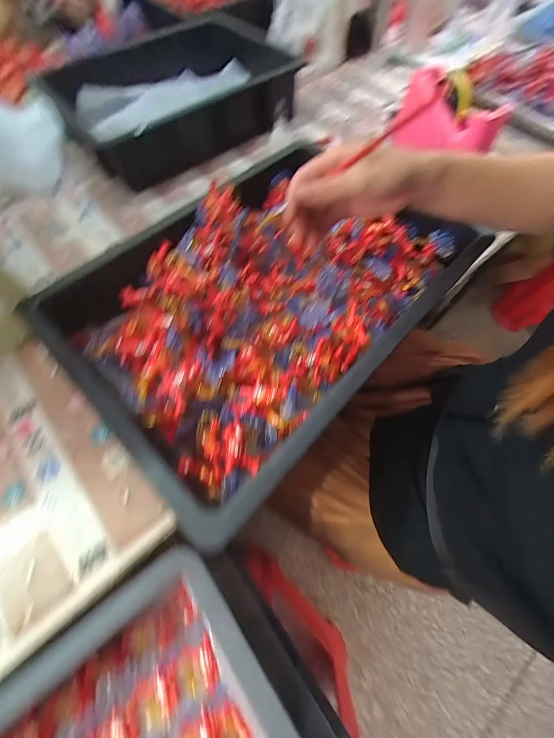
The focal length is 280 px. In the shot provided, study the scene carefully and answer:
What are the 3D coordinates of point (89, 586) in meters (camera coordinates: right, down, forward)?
(-0.169, 0.196, 0.256)

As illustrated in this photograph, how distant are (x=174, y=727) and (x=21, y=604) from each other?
19.4 cm

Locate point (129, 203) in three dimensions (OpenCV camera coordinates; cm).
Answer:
(-27.2, -30.4, 52.2)

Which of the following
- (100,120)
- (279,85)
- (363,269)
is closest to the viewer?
(363,269)

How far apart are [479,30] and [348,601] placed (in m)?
1.697

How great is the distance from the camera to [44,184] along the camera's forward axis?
57.4cm

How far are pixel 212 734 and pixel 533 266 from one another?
1.671 meters

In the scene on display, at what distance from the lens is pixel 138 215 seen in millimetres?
509

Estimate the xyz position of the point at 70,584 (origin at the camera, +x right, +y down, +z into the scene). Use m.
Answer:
(-0.186, 0.195, 0.256)

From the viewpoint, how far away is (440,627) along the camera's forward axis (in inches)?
32.77

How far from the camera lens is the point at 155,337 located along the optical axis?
27.3 cm

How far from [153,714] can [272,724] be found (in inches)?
5.38

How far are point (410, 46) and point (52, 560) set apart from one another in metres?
1.377

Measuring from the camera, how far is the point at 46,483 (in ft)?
0.976

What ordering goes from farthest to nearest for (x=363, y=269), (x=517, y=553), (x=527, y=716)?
(x=527, y=716) > (x=363, y=269) > (x=517, y=553)

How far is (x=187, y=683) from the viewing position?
287 millimetres

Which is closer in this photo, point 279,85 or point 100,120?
point 279,85

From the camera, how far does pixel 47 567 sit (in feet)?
0.863

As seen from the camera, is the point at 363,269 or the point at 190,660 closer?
the point at 190,660

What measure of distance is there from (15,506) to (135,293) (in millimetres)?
249

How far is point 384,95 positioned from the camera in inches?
26.25

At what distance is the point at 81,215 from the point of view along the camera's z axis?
0.511 m

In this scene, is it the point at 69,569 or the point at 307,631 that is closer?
the point at 69,569
